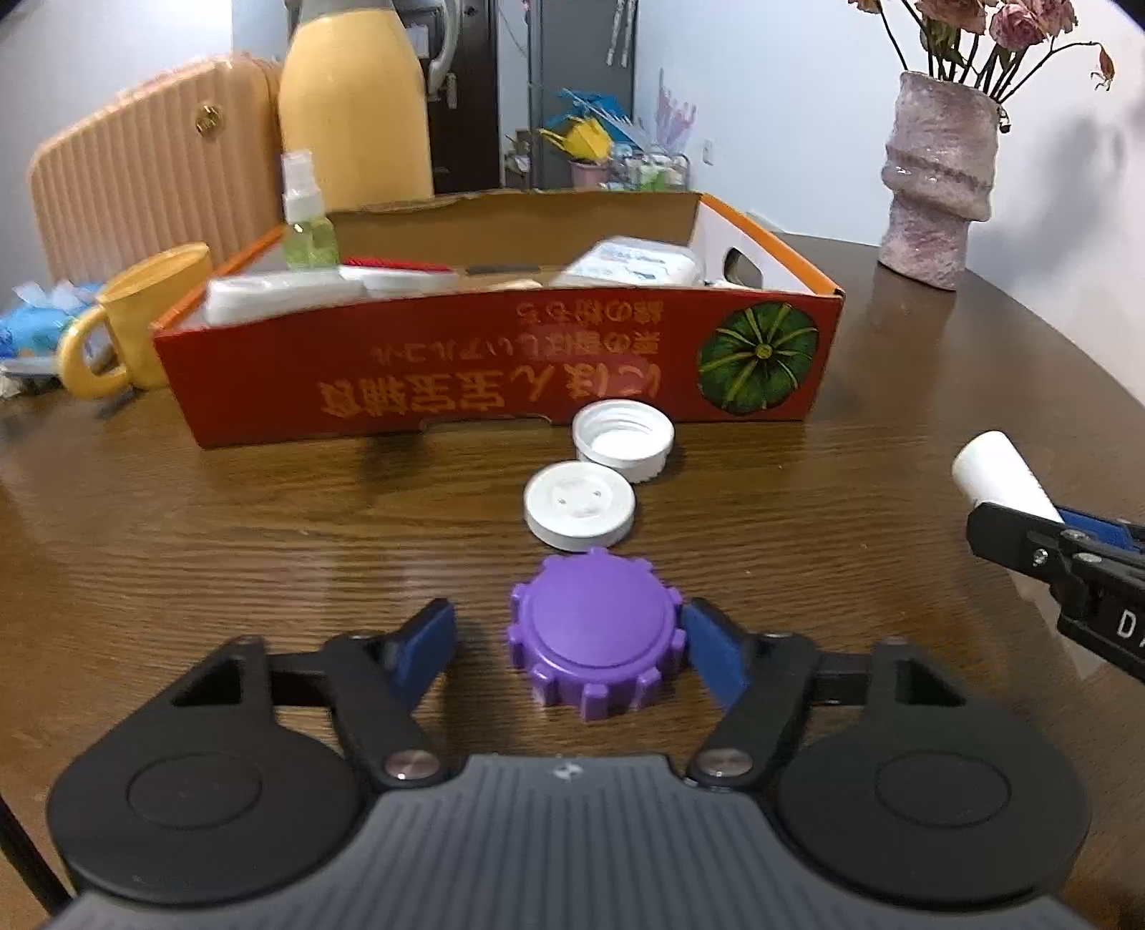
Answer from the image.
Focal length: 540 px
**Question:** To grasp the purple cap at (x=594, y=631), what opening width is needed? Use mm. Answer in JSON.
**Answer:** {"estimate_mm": 48}

